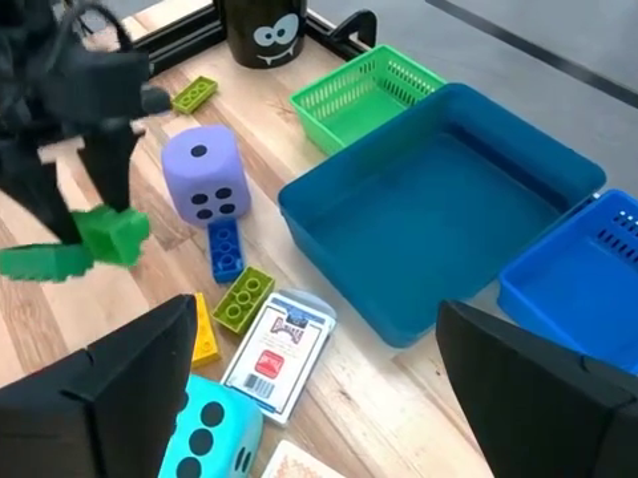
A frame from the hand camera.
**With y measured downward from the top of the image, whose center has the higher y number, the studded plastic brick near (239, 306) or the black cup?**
the studded plastic brick

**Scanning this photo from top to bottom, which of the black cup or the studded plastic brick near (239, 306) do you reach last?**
the studded plastic brick

